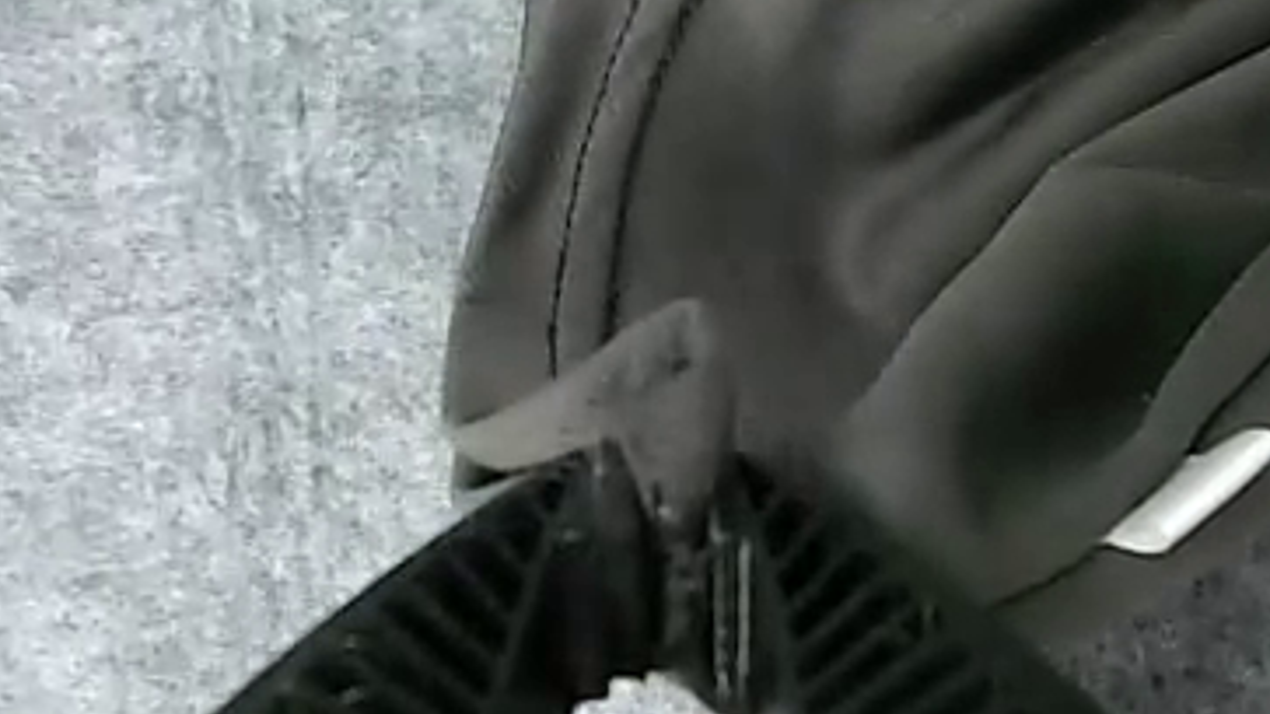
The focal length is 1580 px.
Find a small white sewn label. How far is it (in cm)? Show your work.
Pixel: (1208, 481)
Edges: (1127, 550), (1268, 429)
Span in the image = √((1268 − 1127)² + (550 − 429)²) = 186 px
Actual span ≈ 2.2 cm
Distance from the camera = focal length × actual span ÷ span in the image = 1580 × 2.2 ÷ 186 = 18.7 cm
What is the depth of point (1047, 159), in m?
0.19
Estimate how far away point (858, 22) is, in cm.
18.9
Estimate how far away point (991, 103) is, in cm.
19.2
